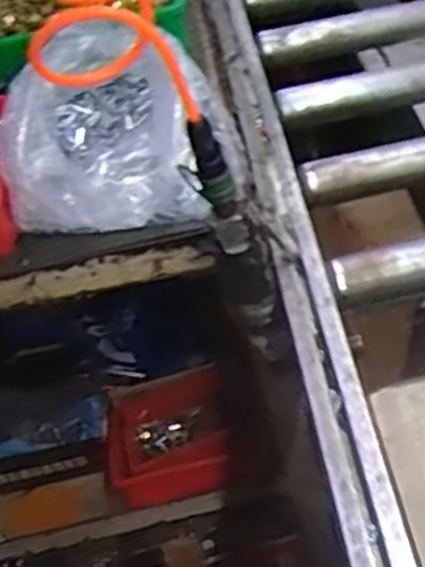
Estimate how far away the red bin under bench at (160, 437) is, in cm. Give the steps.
Edge pixels: (168, 376), (168, 503)
Actual span ~ 15.6 cm
Apparent span = 503 - 376 = 127 px
Focal length ~ 790 px
Distance from the camera = focal length * actual span / apparent span = 790 * 15.6 / 127 = 97.0 cm
